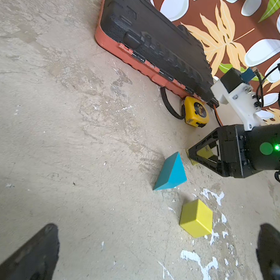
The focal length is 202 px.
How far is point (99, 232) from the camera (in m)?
0.197
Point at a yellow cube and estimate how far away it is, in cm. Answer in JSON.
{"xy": [196, 218], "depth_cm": 25.1}
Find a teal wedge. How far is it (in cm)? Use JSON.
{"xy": [171, 173], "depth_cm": 26.2}
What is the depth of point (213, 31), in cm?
58.7
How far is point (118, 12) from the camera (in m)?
0.313
